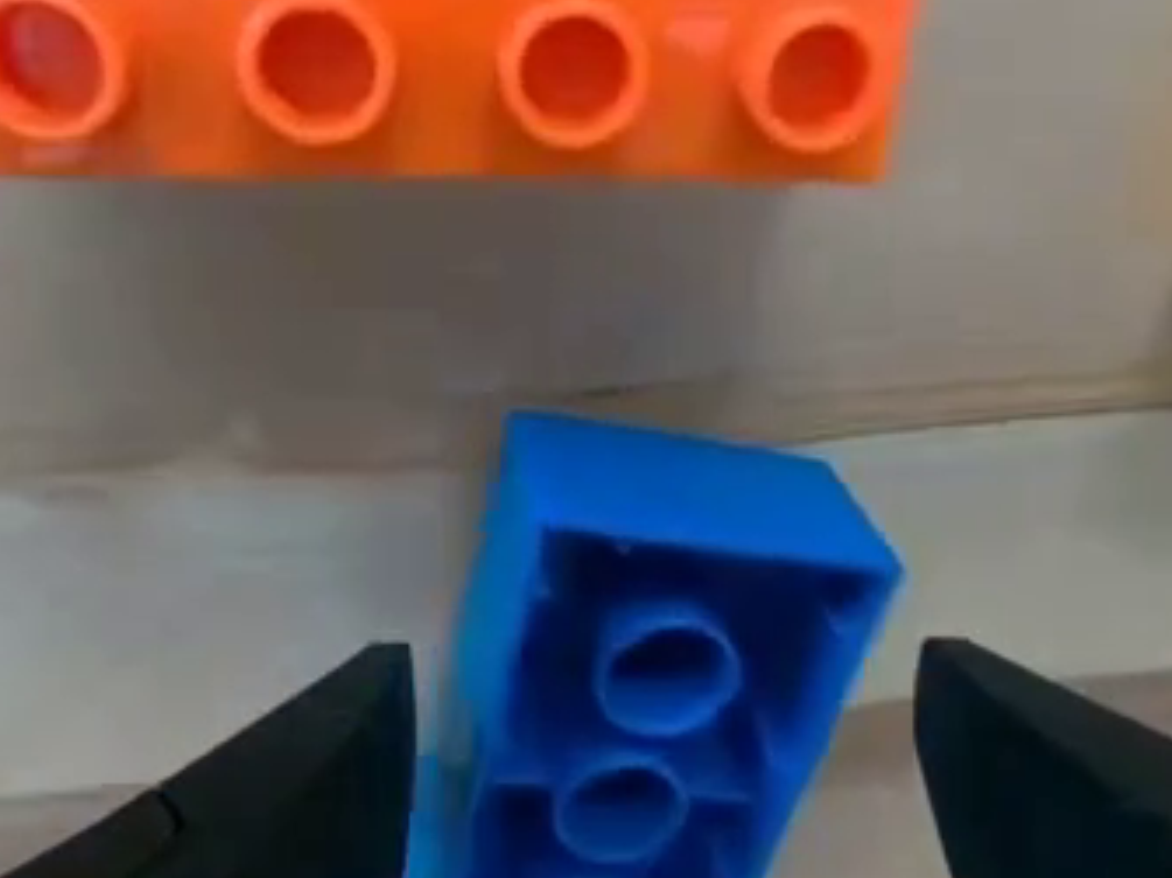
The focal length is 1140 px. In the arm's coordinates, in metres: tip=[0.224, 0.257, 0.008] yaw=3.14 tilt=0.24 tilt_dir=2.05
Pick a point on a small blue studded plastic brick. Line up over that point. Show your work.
Small blue studded plastic brick: pixel (638, 739)
Where the gripper would land: (678, 685)
Error right in the image ≈ -0.005 m
Error up in the image ≈ 0.001 m
Image right, in the arm's axes = (cos(yaw), sin(yaw)) = (cos(3.14), sin(3.14)) = (-1.000, 0.002)
Image up, in the arm's axes = (-sin(yaw), cos(yaw)) = (-0.002, -1.000)
Move = error right * image right + error up * image up = -0.005 * (-1.000, 0.002) + 0.001 * (-0.002, -1.000) = (0.005, -0.001) m
Target = tip + move = (0.224, 0.257) + (0.005, -0.001) = (0.229, 0.256) m
Length of the move = sqrt(0.005^2 + (-0.001)^2) = 0.005 m
Lined up before moving (within 0.02 m)? 0.005 < 0.02, so yes
